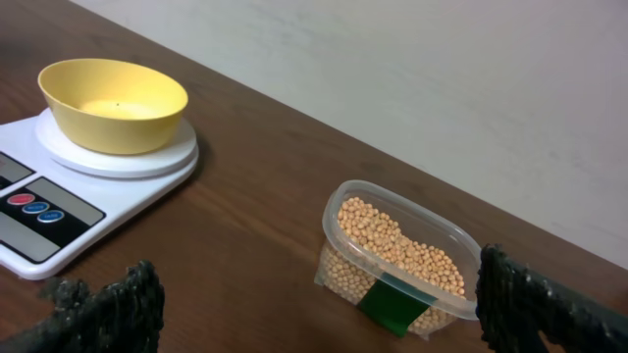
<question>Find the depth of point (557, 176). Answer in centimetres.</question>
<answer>54.2 centimetres</answer>
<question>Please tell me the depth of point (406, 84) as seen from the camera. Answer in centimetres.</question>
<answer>54.3 centimetres</answer>
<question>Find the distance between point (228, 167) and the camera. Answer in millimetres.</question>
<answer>400 millimetres</answer>
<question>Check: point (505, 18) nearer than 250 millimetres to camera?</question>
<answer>no</answer>
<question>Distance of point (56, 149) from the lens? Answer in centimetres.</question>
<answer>26.6 centimetres</answer>
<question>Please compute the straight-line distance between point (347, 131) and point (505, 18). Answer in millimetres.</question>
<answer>301 millimetres</answer>
